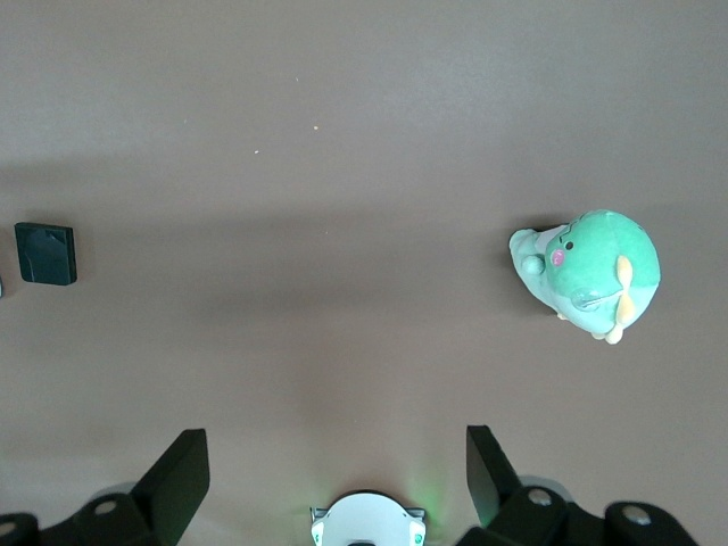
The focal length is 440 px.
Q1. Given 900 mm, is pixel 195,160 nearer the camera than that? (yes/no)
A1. Yes

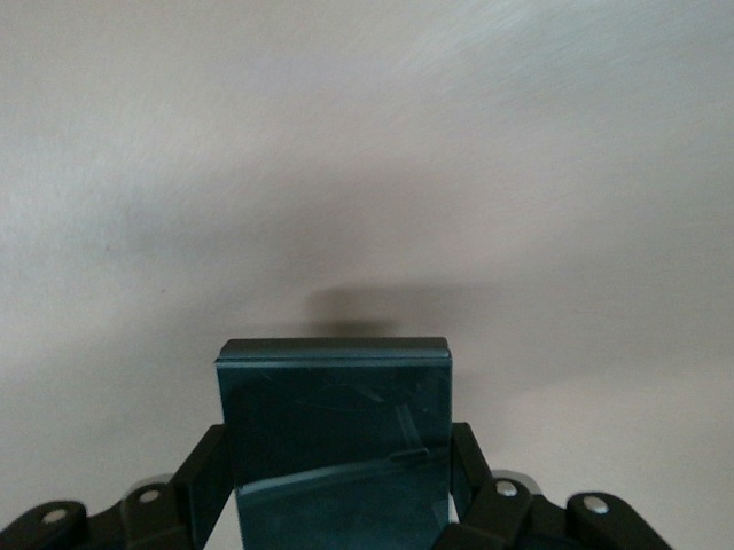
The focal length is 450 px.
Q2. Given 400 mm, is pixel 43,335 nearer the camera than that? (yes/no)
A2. Yes

